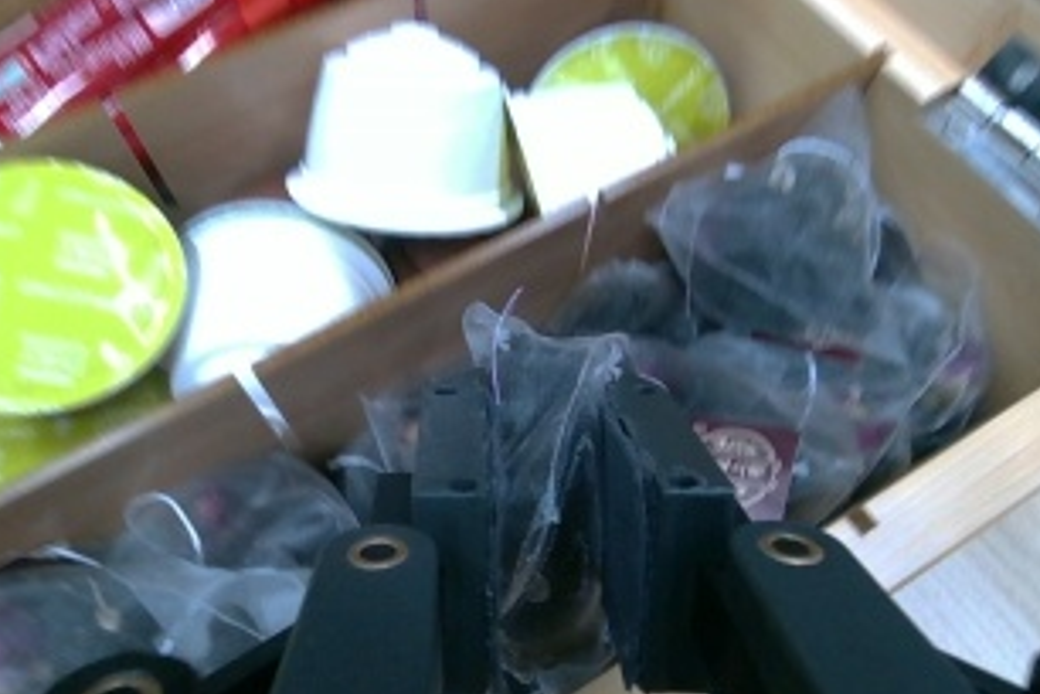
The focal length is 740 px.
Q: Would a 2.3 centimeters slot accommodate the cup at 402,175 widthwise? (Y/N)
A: N
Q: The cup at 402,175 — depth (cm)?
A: 15 centimeters
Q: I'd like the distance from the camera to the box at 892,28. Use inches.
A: 6 inches
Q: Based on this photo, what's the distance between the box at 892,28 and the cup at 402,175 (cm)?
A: 10 centimeters
